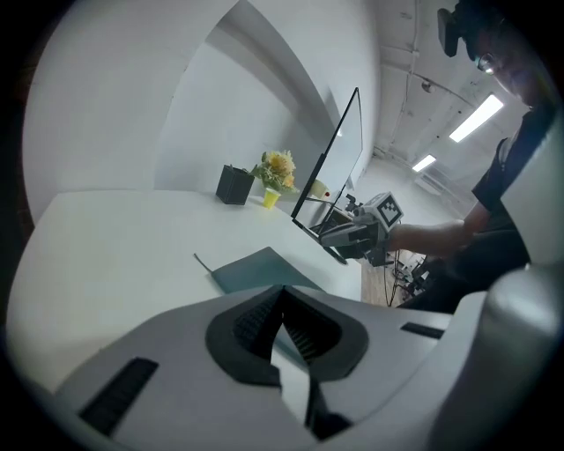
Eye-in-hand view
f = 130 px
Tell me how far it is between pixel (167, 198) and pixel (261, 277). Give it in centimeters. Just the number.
34.3
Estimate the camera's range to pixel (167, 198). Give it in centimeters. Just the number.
31.0
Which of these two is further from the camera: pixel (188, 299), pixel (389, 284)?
pixel (389, 284)
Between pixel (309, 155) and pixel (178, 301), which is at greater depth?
pixel (309, 155)
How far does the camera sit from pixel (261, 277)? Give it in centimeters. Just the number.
22.5
